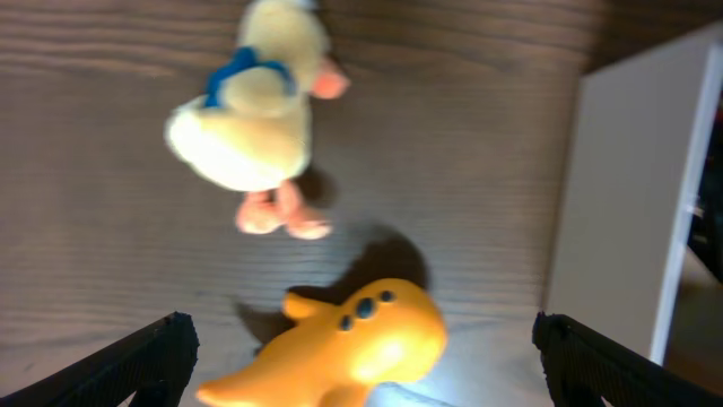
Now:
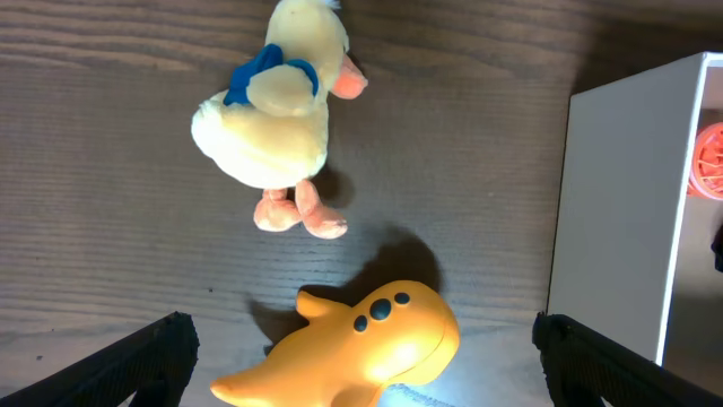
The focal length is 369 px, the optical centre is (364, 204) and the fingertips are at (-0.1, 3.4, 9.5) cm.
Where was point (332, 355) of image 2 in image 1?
[319, 355]
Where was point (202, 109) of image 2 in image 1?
[180, 113]
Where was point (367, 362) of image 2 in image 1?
[354, 361]
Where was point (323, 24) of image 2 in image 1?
[298, 25]
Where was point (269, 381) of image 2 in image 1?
[257, 383]
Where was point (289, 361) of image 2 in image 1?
[277, 362]
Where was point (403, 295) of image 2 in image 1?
[388, 293]
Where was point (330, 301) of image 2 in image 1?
[317, 301]
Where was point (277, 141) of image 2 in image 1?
[254, 144]
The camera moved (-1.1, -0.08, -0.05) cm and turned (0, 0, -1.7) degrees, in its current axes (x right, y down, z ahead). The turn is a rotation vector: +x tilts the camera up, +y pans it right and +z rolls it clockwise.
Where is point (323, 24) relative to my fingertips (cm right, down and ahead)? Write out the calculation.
Match in image 1: (298, 25)
Lens distortion: small
Corrected for the turn = (298, 25) rotated by (0, 0, 1.7) degrees = (303, 23)
Disparity in x = 303 − 323 = -20 px
Pixels from centre = 303 − 364 = -61 px
Depth = (focal length × move right − pixels from centre × move ahead) ÷ disparity = (369 × (-1.1) − (-61) × (-0.05)) ÷ (-20) = (-405.9 − 3.05) ÷ (-20) = -408.95 ÷ (-20) = 20.4 cm
Right of the camera ≈ -2.3 cm
Down from the camera ≈ -10.1 cm
Offset = (right, down, depth) − fingertips = (-2.3, -10.1, 20.4) − (-0.1, 3.4, 9.5) = (-2.2, -13.5, 10.9) cm
Would the fingertips close on that exact spot? no
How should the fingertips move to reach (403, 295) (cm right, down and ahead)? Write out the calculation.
Match in image 1: (388, 293)
Lens distortion: small
Corrected for the turn = (388, 293) rotated by (0, 0, 1.7) degrees = (385, 294)
Disparity in x = 385 − 403 = -18 px
Pixels from centre = 385 − 364 = 21 px
Depth = (focal length × move right − pixels from centre × move ahead) ÷ disparity = (369 × (-1.1) − 21 × (-0.05)) ÷ (-18) = (-405.9 − (-1.05)) ÷ (-18) = -404.85 ÷ (-18) = 22.5 cm
Right of the camera = (x − centre x) × depth ÷ focal length = (403 − 364) × 22.5 ÷ 369 = 2.4 cm
Down from the camera = (y − centre y) × depth ÷ focal length = (295 − 204) × 22.5 ÷ 369 = 5.5 cm
Offset = (right, down, depth) − fingertips = (2.4, 5.5, 22.5) − (-0.1, 3.4, 9.5) = (2.5, 2.1, 13.0) cm
Would the fingertips close on that exact spot? no
